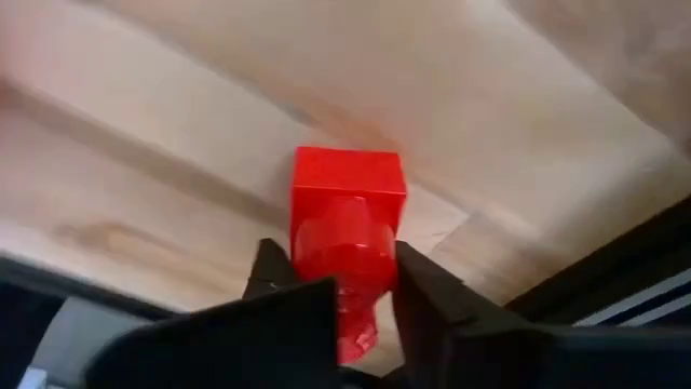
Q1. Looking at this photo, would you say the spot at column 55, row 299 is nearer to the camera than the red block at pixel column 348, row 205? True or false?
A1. false

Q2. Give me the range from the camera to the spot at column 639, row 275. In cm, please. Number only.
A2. 12.0

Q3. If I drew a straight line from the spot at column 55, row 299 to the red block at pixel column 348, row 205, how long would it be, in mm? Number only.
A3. 169

